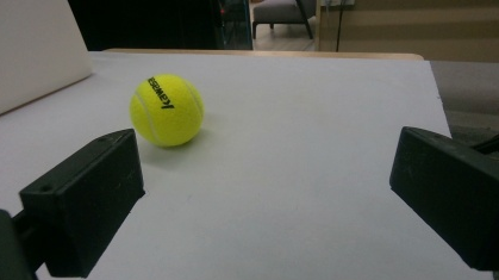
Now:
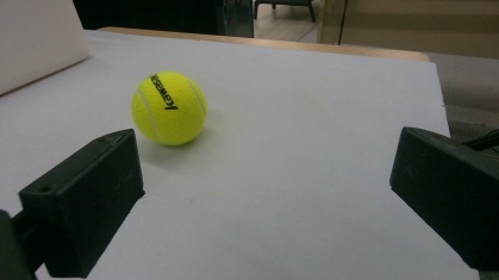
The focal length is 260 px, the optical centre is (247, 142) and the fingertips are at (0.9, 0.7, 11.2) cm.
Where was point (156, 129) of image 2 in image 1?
[154, 128]
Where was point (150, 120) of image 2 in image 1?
[148, 120]
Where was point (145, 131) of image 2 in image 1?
[144, 132]
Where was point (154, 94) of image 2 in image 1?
[151, 95]
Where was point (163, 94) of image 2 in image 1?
[160, 94]
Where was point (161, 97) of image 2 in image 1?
[157, 96]
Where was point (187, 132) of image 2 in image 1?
[185, 132]
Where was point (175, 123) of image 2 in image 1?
[172, 121]
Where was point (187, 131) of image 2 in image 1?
[184, 130]
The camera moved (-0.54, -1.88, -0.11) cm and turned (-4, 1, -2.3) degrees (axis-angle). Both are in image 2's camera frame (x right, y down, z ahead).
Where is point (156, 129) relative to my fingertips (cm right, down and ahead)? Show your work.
In image 1: (154, 128)
Lens distortion: small
With the camera's turn undone = (154, 128) rotated by (4, -1, 2.3) degrees = (149, 106)
Disparity in y = 106 - 129 = -23 px
Pixels from centre = 106 - 142 = -36 px
Depth = (focal length * move down - pixels from centre * move ahead) / disparity = (260 * (-1.88) - (-36) * (-0.11)) / (-23) = (-488.8 - 3.96) / (-23) = -492.76 / (-23) = 21.4 cm
Right of the camera = (x - centre x) * depth / focal length = (156 - 247) * 21.4 / 260 = -7.5 cm
Down from the camera = (y - centre y) * depth / focal length = (129 - 142) * 21.4 / 260 = -1.1 cm
From the fingertips = (right, down, depth) - fingertips = (-7.5, -1.1, 21.4) - (0.9, 0.7, 11.2) = (-8.4, -1.8, 10.2) cm
If I closed now, would that point be between the fingertips? no
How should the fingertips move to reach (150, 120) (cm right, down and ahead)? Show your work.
In image 1: (148, 120)
Lens distortion: small
With the camera's turn undone = (148, 120) rotated by (4, -1, 2.3) degrees = (143, 97)
Disparity in y = 97 - 120 = -23 px
Pixels from centre = 97 - 142 = -45 px
Depth = (focal length * move down - pixels from centre * move ahead) / disparity = (260 * (-1.88) - (-45) * (-0.11)) / (-23) = (-488.8 - 4.95) / (-23) = -493.75 / (-23) = 21.5 cm
Right of the camera = (x - centre x) * depth / focal length = (150 - 247) * 21.5 / 260 = -8.0 cm
Down from the camera = (y - centre y) * depth / focal length = (120 - 142) * 21.5 / 260 = -1.8 cm
From the fingertips = (right, down, depth) - fingertips = (-8.0, -1.8, 21.5) - (0.9, 0.7, 11.2) = (-8.9, -2.5, 10.3) cm
If I closed now, would that point be between the fingertips? no
